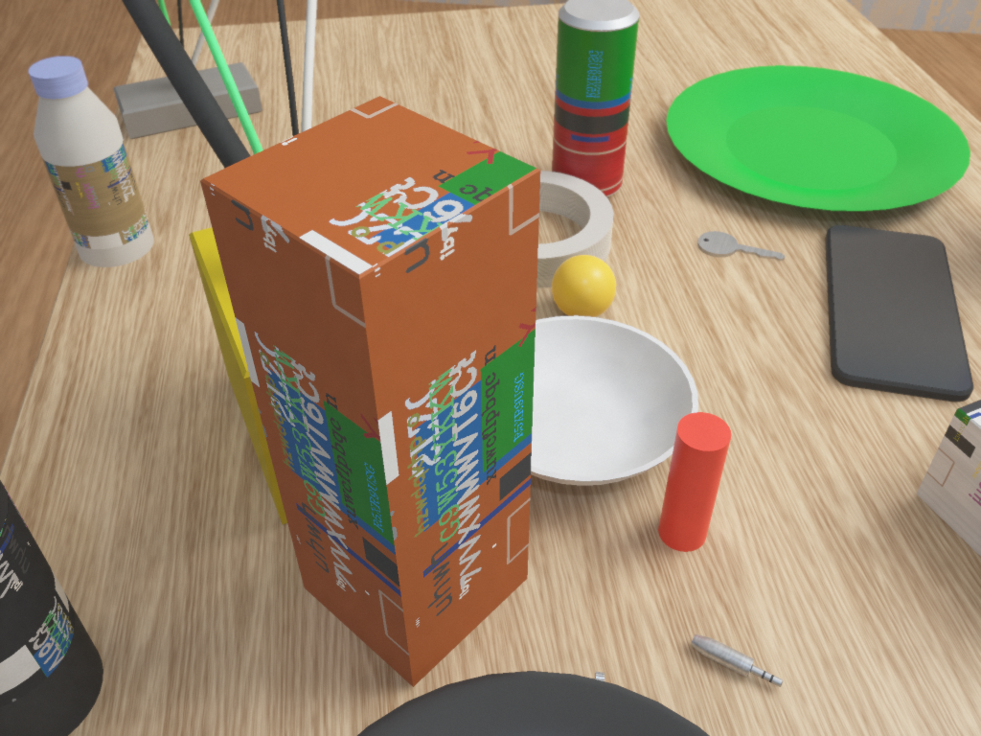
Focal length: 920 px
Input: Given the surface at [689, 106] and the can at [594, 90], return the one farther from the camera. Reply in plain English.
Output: For the surface at [689, 106] versus the can at [594, 90], the deeper object is the surface at [689, 106].
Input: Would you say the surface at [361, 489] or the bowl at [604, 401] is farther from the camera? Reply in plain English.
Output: Of the two, the surface at [361, 489] and the bowl at [604, 401], the farther is the bowl at [604, 401].
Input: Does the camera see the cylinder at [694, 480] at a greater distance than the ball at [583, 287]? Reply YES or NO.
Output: NO
